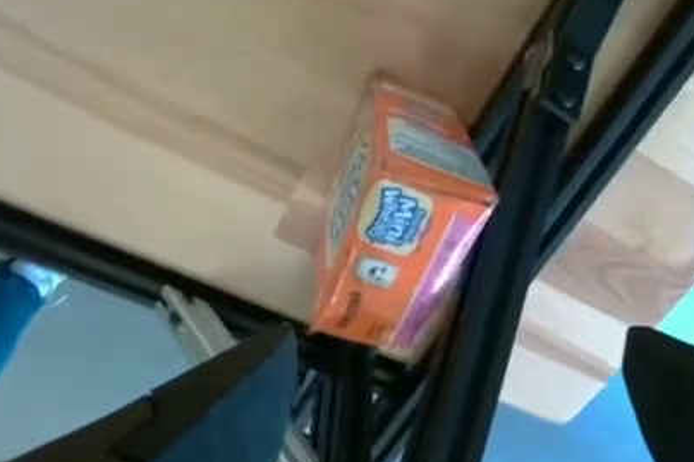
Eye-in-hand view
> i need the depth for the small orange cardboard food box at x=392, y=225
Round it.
18 centimetres, roughly.
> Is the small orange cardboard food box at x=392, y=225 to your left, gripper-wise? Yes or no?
yes
